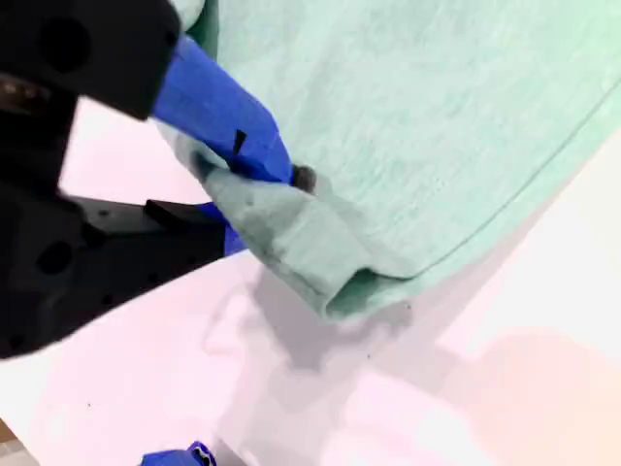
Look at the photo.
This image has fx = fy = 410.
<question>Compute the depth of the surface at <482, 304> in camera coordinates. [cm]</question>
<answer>13.8 centimeters</answer>
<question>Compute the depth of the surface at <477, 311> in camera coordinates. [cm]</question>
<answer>13.8 centimeters</answer>
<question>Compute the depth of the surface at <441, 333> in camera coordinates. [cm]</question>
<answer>14.4 centimeters</answer>
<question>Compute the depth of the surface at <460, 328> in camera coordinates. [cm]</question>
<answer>14.1 centimeters</answer>
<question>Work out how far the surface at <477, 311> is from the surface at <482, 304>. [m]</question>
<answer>0.003 meters</answer>
